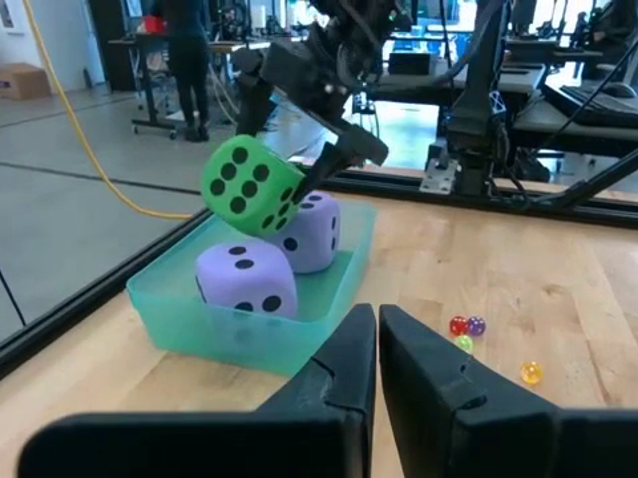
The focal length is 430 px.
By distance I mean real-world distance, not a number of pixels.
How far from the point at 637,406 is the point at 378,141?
0.310 metres

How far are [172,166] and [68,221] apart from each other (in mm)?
1022

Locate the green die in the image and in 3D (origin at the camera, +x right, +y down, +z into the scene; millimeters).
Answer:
(249, 187), at (-65, -48, 410)

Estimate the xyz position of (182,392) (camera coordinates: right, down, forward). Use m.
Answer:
(-0.112, 0.126, 0.356)

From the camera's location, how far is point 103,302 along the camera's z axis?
1.527 feet

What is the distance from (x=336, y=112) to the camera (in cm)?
40.7

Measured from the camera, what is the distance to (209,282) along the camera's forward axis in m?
0.376

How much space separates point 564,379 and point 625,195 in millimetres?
522

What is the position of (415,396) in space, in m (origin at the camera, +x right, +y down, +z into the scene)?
(0.016, 0.027, 0.072)

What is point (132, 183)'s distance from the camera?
3007 millimetres

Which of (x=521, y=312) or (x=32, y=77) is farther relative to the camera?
(x=32, y=77)

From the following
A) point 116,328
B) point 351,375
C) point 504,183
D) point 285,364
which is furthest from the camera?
point 504,183

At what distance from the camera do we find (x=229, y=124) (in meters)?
4.364

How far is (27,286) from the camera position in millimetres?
1889

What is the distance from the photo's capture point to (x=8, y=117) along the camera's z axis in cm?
472.5

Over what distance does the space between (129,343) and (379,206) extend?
0.435 m

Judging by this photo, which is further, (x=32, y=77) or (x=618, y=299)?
(x=32, y=77)

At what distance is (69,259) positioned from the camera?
209.1 cm
